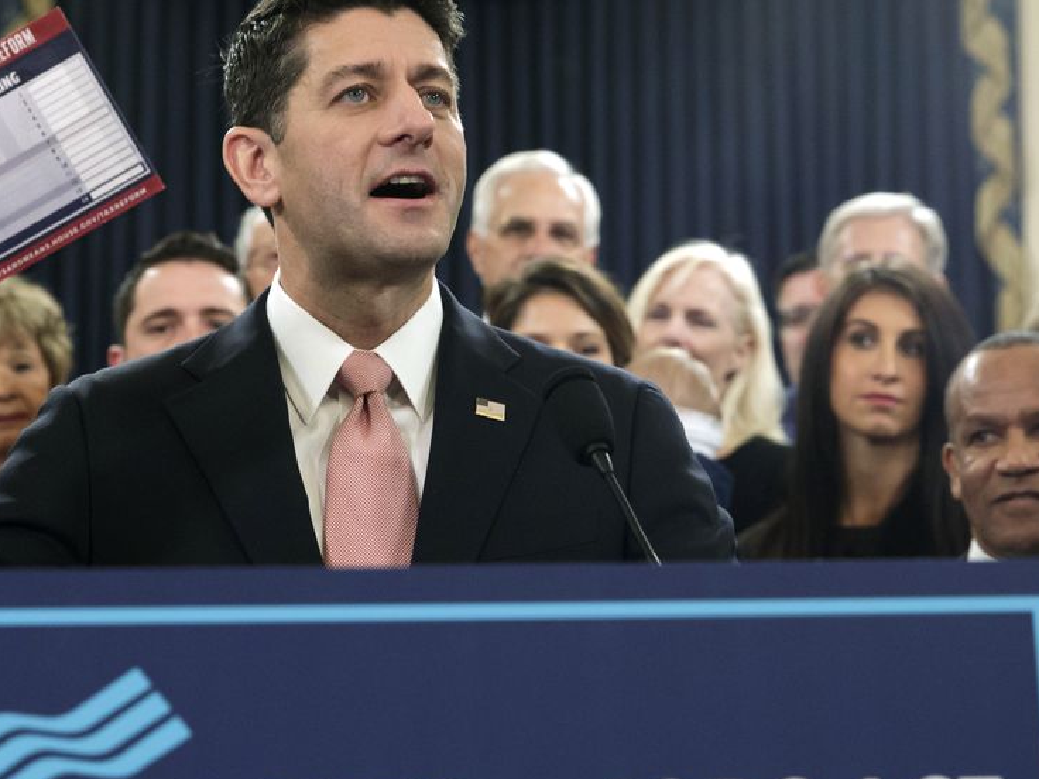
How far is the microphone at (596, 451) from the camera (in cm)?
167.6
